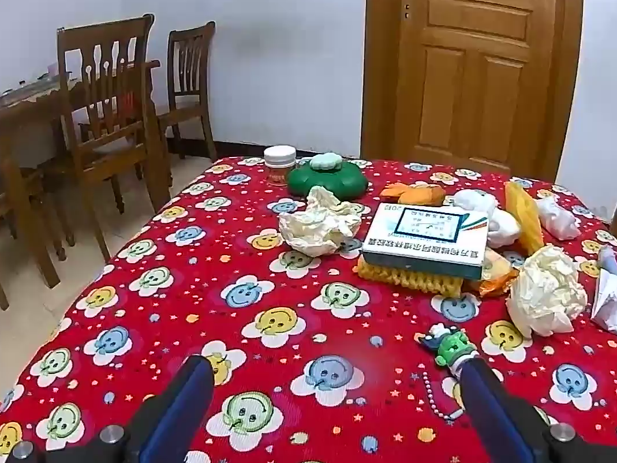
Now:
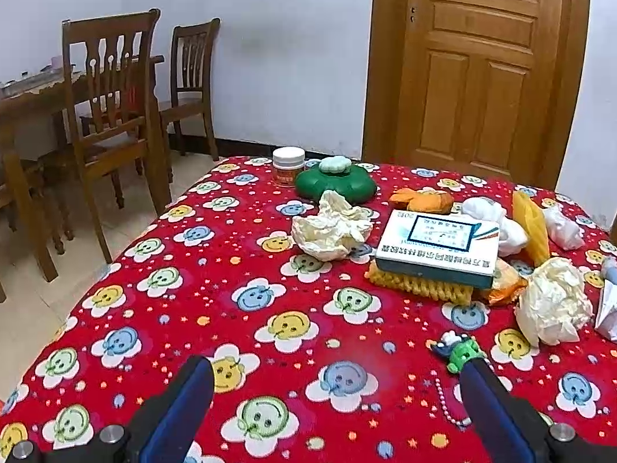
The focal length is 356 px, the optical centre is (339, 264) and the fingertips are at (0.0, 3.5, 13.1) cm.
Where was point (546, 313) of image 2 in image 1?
[538, 303]
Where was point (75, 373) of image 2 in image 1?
[68, 372]
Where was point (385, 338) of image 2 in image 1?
[373, 331]
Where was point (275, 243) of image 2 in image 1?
[264, 240]
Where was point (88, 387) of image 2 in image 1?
[79, 385]
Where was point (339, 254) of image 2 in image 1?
[327, 249]
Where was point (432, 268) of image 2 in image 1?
[420, 259]
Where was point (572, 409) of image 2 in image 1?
[567, 401]
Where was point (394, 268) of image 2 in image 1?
[382, 262]
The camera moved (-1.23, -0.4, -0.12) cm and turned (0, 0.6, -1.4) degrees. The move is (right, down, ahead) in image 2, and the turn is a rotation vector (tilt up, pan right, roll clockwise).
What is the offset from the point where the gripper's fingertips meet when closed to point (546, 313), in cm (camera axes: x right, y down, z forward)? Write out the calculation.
Same point in image 1: (538, 303)
Lens distortion: too large to triangulate
Depth ≈ 21.3 cm
Right of the camera ≈ 14.3 cm
Down from the camera ≈ 3.4 cm
Offset = (right, down, depth) − fingertips = (14.3, 3.4, 21.3) − (0.0, 3.5, 13.1) = (14.3, -0.1, 8.2) cm
Between the fingers? no
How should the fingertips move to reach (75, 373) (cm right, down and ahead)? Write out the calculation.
Same point in image 1: (68, 372)
Lens distortion: too large to triangulate
Depth ≈ 18.6 cm
Right of the camera ≈ -18.1 cm
Down from the camera ≈ 7.5 cm
Offset = (right, down, depth) − fingertips = (-18.1, 7.5, 18.6) − (0.0, 3.5, 13.1) = (-18.1, 4.0, 5.5) cm
Between the fingers? no
